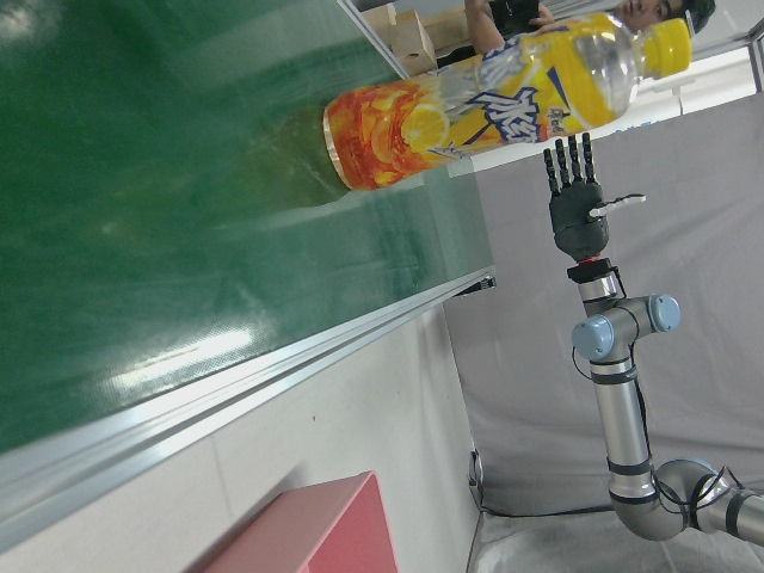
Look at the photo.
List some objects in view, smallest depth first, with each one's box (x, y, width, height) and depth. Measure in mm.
1. iced tea bottle: [324, 13, 367, 177], 304 mm
2. pink box: [205, 472, 194, 101], 594 mm

